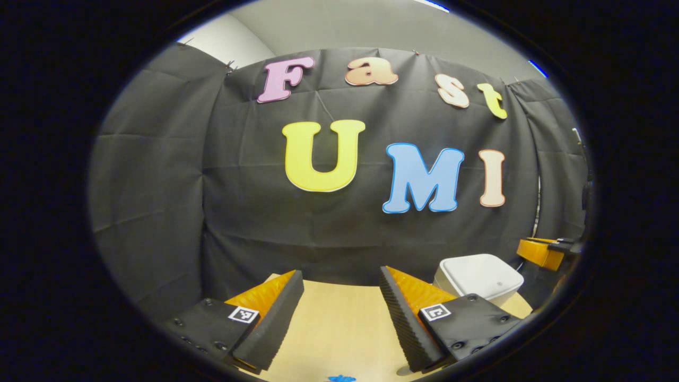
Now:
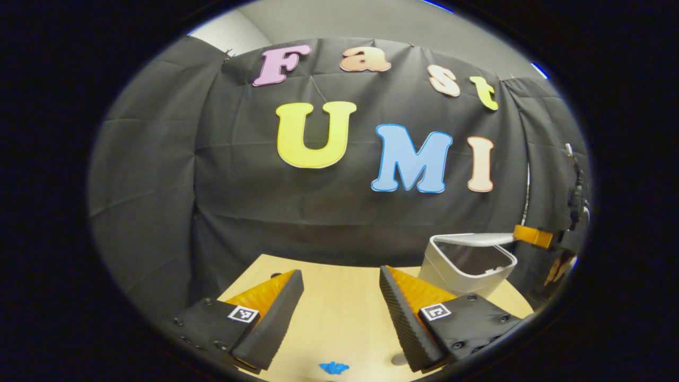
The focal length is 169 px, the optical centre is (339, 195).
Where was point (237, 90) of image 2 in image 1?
[242, 107]
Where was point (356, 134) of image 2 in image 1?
[365, 154]
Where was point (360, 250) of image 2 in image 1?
[371, 270]
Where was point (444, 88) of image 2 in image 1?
[453, 100]
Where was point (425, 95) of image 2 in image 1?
[434, 109]
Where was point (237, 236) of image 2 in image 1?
[248, 256]
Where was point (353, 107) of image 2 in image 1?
[362, 126]
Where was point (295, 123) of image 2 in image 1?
[302, 144]
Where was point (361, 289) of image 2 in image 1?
[371, 307]
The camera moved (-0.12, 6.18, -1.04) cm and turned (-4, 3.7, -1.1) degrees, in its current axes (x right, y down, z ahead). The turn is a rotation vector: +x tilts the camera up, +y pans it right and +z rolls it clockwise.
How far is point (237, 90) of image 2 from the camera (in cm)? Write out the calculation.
Same point in image 1: (242, 107)
Lens distortion: too large to triangulate
Depth by eye: about 68.4 cm
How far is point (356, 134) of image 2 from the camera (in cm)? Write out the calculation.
Same point in image 1: (365, 154)
Lens distortion: too large to triangulate
Depth by eye: about 71.8 cm
